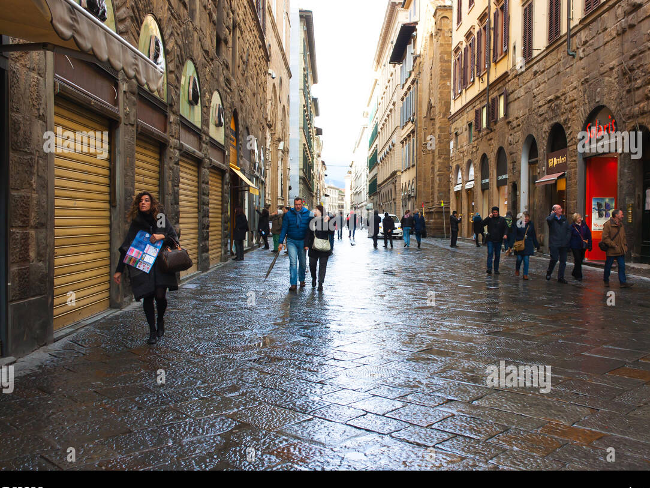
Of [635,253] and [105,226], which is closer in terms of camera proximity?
[105,226]

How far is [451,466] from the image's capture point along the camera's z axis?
302 centimetres

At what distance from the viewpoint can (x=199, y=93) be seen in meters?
13.2

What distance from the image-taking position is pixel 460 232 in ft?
107

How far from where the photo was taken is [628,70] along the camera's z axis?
1327cm

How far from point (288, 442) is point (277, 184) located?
32777mm

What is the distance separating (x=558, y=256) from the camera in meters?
12.4

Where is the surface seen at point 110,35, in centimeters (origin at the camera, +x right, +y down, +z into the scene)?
(-175, -170, 498)

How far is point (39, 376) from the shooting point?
4.77 meters

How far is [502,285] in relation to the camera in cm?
1133

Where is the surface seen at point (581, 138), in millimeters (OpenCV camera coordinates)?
(6852, -2797, 15917)

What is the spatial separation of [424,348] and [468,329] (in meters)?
1.15

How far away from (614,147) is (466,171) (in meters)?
16.0

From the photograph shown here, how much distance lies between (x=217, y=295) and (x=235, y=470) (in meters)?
6.79

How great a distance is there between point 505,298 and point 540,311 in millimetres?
1366

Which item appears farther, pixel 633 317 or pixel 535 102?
pixel 535 102

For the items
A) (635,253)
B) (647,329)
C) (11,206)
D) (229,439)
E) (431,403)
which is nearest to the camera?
(229,439)

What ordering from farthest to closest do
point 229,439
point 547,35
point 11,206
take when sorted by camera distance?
point 547,35
point 11,206
point 229,439

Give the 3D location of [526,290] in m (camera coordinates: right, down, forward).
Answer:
(3.56, 0.83, 10.54)

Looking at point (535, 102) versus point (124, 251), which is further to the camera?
point (535, 102)

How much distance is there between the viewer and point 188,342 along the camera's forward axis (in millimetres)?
6020

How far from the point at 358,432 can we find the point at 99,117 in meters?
5.90

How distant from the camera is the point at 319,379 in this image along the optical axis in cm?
467
